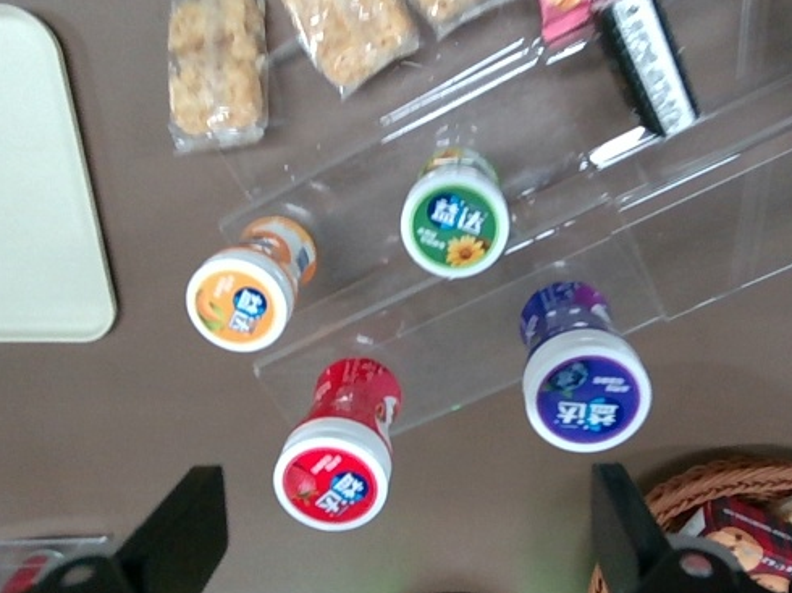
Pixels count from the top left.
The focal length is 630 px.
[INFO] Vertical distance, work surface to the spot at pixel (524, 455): 0.0in.
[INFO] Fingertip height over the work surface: 13.4in.
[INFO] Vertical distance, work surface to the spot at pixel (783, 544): 3.1in.
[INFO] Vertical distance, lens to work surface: 18.5in.
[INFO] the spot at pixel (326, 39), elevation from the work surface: 1.4in.
